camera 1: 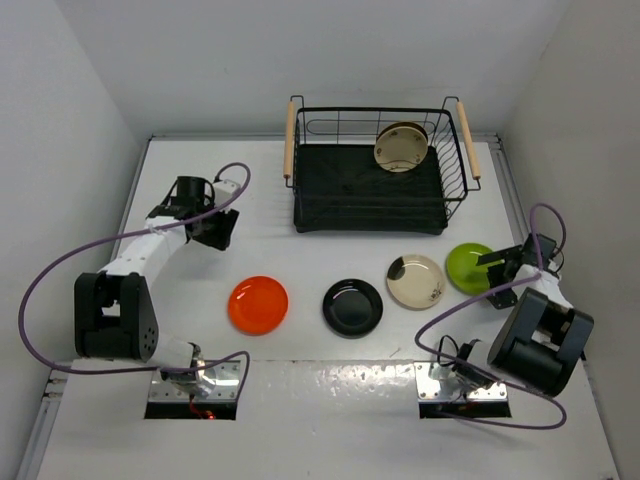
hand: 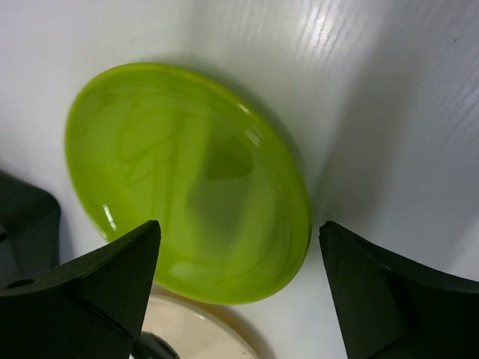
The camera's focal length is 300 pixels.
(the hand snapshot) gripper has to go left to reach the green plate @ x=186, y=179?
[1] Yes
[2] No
[1]

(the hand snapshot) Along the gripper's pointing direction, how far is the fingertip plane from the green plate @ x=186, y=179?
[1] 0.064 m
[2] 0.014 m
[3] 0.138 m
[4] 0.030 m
[4]

